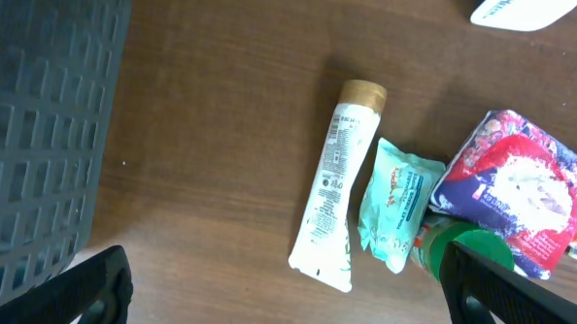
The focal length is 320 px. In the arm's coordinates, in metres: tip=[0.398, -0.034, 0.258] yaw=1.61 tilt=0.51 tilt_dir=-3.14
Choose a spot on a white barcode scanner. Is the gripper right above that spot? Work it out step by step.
White barcode scanner: pixel (525, 0)
Where the gripper would land: (281, 192)
Offset right in the image ≈ 0.248 m
Offset up in the image ≈ 0.202 m
Image right, in the arm's axes = (cos(yaw), sin(yaw)) = (cos(1.61), sin(1.61)) = (-0.039, 0.999)
Image up, in the arm's axes = (-sin(yaw), cos(yaw)) = (-0.999, -0.039)
Move = offset right · image right + offset up · image up = 0.248 · (-0.039, 0.999) + 0.202 · (-0.999, -0.039) = (-0.211, 0.240) m
Target = tip + move = (0.398, -0.034) + (-0.211, 0.240) = (0.187, 0.206) m
Length of the move = √((-0.211)² + 0.240²) = 0.320 m
Lined up (within 0.02 m)? 0.320 ≥ 0.02, so no
